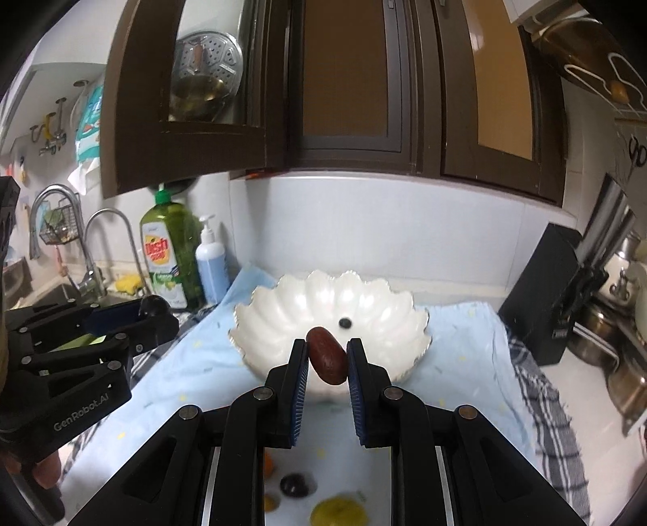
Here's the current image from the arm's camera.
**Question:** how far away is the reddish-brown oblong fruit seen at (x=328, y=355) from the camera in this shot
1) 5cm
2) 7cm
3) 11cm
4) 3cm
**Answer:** 3) 11cm

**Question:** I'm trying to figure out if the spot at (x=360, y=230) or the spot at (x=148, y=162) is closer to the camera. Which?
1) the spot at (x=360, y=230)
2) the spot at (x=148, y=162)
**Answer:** 2) the spot at (x=148, y=162)

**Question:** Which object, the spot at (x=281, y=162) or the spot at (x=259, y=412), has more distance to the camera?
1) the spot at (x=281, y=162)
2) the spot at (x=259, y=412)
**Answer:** 1) the spot at (x=281, y=162)

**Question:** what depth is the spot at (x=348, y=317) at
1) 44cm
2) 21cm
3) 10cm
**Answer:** 1) 44cm

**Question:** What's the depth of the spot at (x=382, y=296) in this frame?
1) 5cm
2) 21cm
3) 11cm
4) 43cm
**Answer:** 4) 43cm

